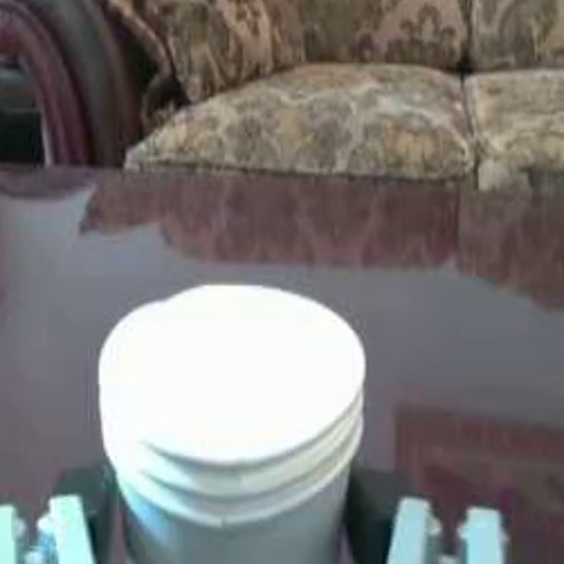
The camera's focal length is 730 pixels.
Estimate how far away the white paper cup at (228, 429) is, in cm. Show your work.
Physical size ≈ 6.5 cm
Edges: (104, 429), (360, 429)
Size in pixels = 360 − 104 = 256 px
Depth = focal length × physical size ÷ size in pixels = 730 × 6.5 ÷ 256 = 18.5 cm
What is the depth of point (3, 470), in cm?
34.7
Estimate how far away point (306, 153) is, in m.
1.070
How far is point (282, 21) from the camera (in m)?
1.569
